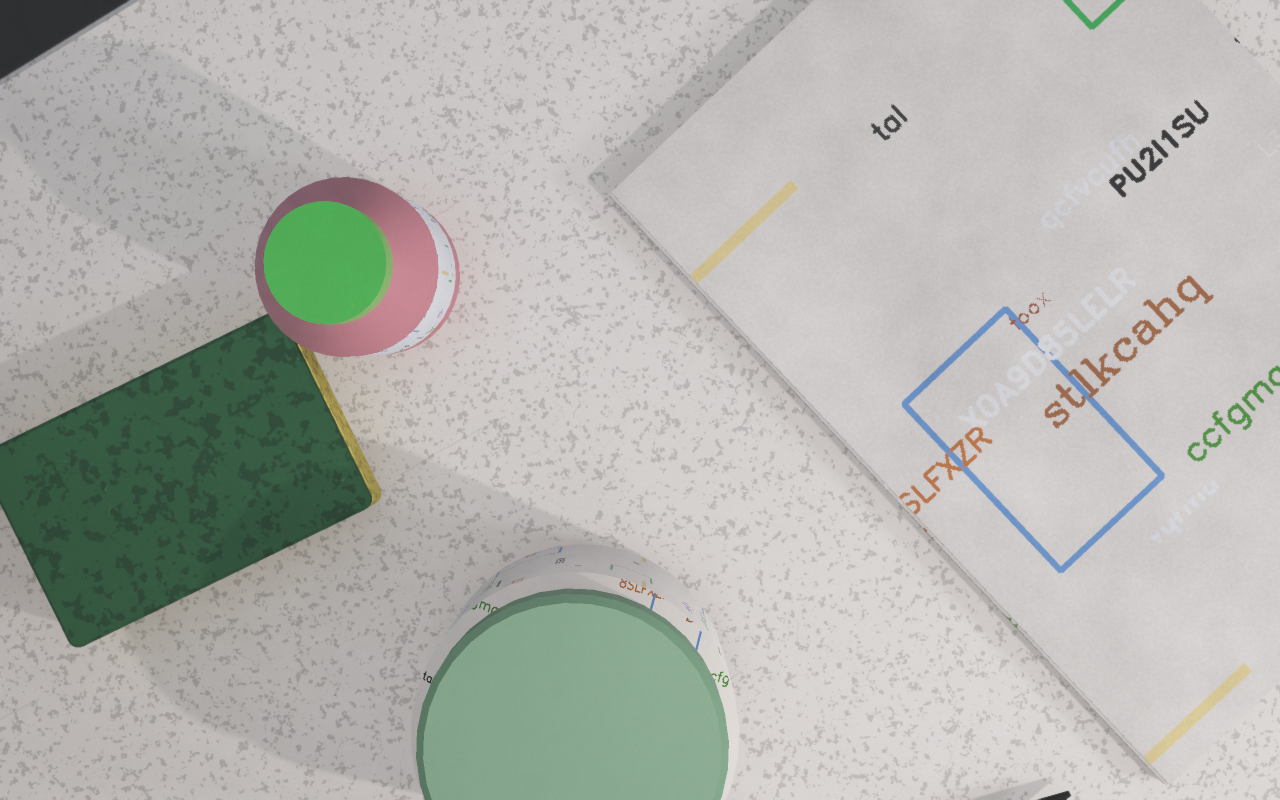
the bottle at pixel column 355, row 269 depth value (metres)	0.489
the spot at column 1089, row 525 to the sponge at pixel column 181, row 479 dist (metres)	0.262
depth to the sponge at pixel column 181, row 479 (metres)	0.568
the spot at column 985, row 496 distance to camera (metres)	0.585
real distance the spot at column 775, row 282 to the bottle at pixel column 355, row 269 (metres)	0.144
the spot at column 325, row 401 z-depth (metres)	0.572
